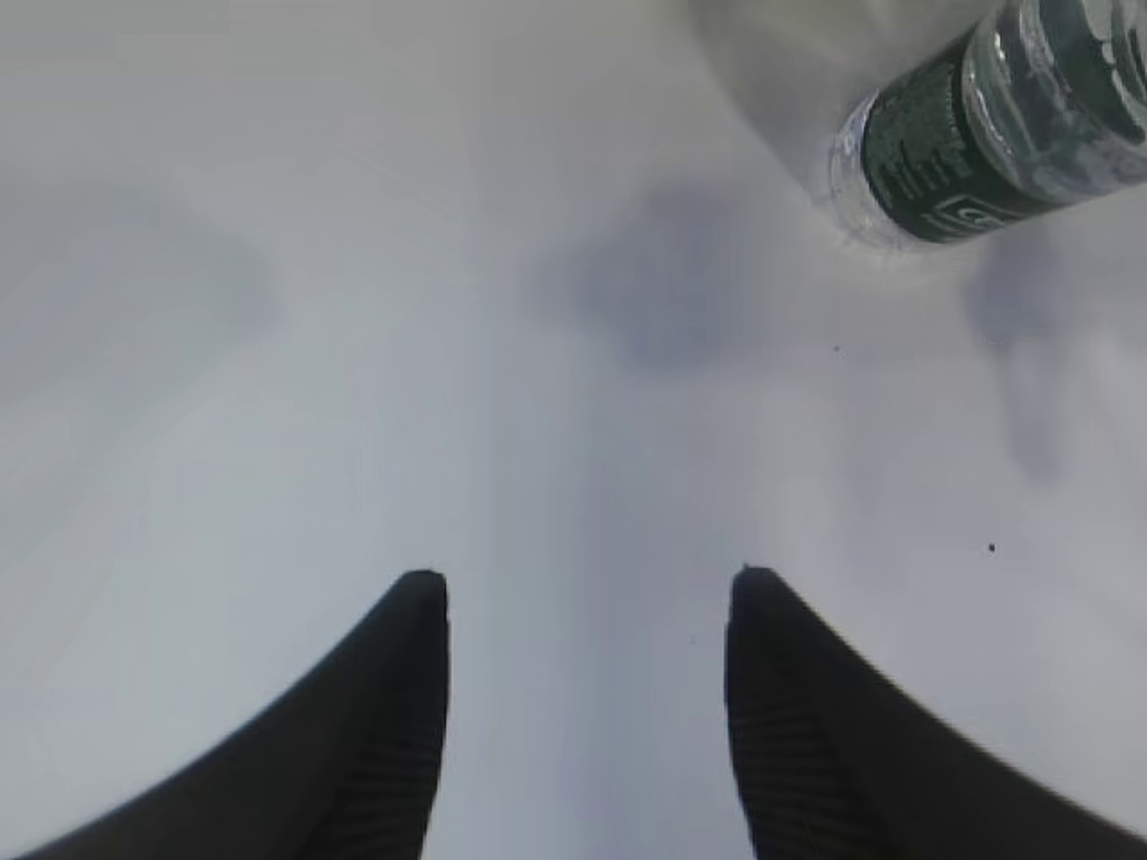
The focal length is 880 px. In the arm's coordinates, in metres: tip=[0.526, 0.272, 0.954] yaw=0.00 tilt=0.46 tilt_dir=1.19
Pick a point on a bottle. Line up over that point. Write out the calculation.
Bottle: at (986, 128)
Spot straight below the gripper: (486, 526)
Offset right in the picture: about 0.124 m
Offset up in the picture: about 0.112 m
Picture right, in the arm's axes = (cos(yaw), sin(yaw)) = (cos(0.00), sin(0.00)) = (1.000, 0.000)
Picture up, in the arm's axes = (-sin(yaw), cos(yaw)) = (0.000, 1.000)
Move = offset right * picture right + offset up * picture up = 0.124 * (1.000, 0.000) + 0.112 * (0.000, 1.000) = (0.124, 0.112) m
Goal = tip + move = (0.526, 0.272) + (0.124, 0.112) = (0.650, 0.384) m
Distance to move = sqrt(0.124^2 + 0.112^2) = 0.167 m
Lined up before the move (within 0.02 m)? 0.167 >= 0.02, so no
